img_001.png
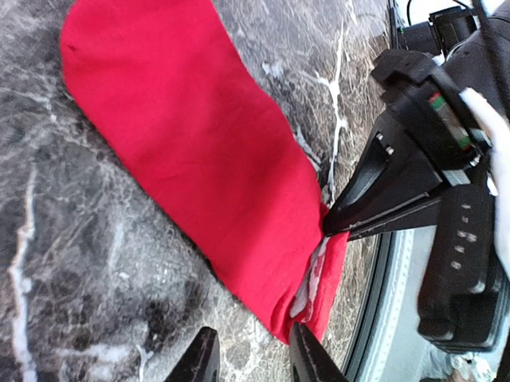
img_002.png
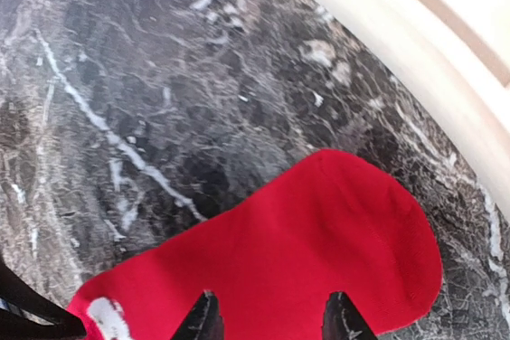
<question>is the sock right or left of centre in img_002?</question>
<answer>Right</answer>
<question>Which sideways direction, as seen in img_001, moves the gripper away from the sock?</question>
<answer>Right</answer>
